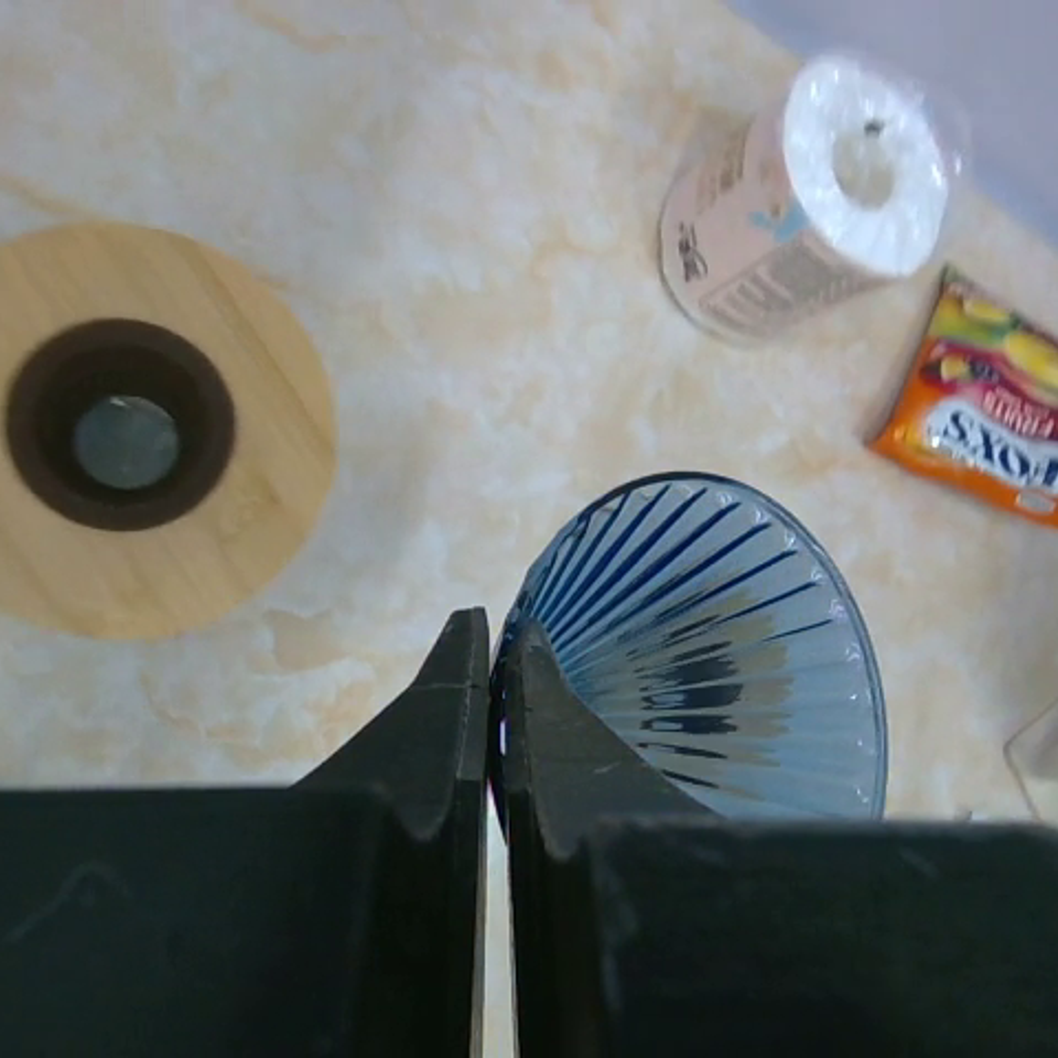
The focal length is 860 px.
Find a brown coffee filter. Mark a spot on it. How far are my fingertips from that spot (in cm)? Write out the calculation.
Where the fingertips would meet: at (497, 641), depth ≈ 14.9 cm
Brown coffee filter: at (71, 320), depth ≈ 23.9 cm
Forward = object depth − fingertip depth = 23.9 − 14.9 = 9.0 cm
Right of the fingertips ≈ -11.8 cm
Down from the fingertips ≈ -7.8 cm
Total distance = √(forward² + right² + down²) = √(9.0² + (-11.8)² + (-7.8)²) = 16.8 cm
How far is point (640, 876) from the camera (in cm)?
3.2
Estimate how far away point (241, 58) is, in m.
0.415
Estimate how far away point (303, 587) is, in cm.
39.5
